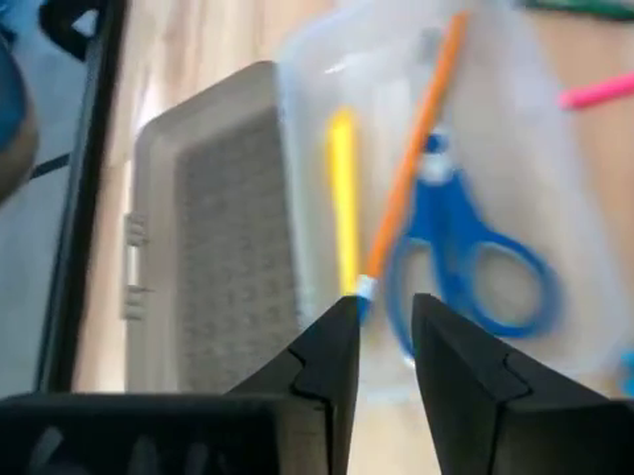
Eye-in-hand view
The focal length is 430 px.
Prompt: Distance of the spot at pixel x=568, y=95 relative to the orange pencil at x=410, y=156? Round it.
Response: 8 cm

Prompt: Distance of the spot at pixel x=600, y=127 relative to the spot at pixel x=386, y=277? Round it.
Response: 12 cm

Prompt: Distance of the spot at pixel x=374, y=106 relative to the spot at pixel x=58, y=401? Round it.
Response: 25 cm

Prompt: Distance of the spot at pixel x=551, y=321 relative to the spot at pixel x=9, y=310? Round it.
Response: 238 cm

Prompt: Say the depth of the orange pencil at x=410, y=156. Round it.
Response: 22 cm

